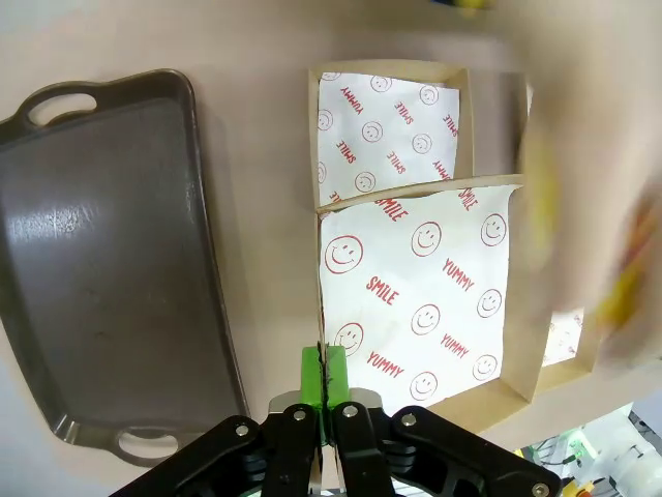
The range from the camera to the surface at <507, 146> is 318 mm.
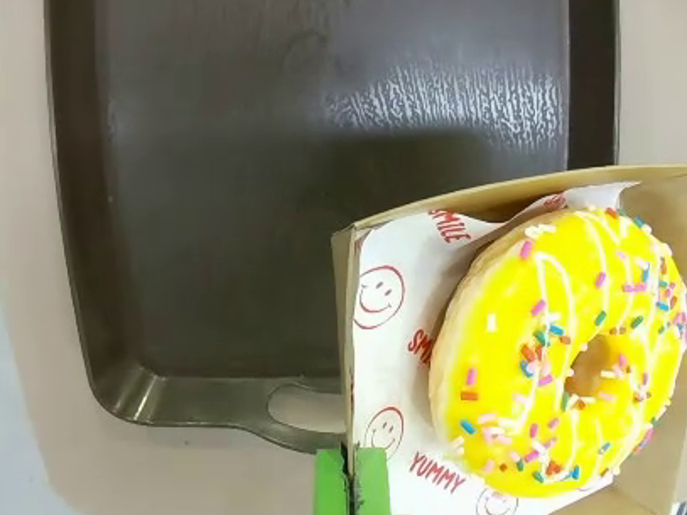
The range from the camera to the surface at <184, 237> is 327 mm.
